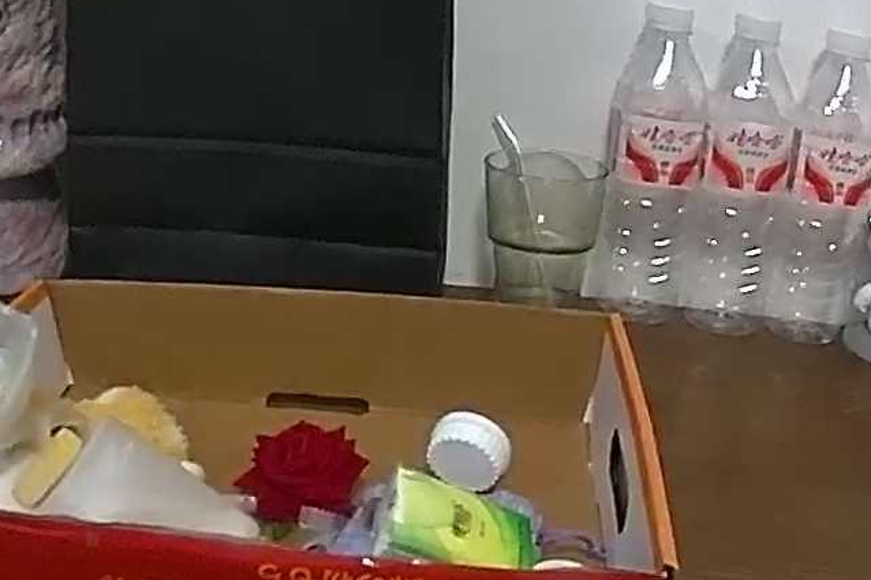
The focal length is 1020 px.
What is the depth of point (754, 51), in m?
0.62
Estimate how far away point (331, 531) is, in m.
0.46
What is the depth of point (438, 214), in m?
0.63
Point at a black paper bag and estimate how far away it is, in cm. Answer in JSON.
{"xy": [257, 71], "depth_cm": 62.0}
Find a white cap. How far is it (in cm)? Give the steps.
Location: (470, 448)
Endpoints: (429, 437), (509, 464)
Apparent span = √((509 − 429)² + (464 − 437)²) = 84 px
Actual span ≈ 4.1 cm
Depth = focal length × actual span / apparent span = 1020 × 4.1 / 84 = 49.8 cm
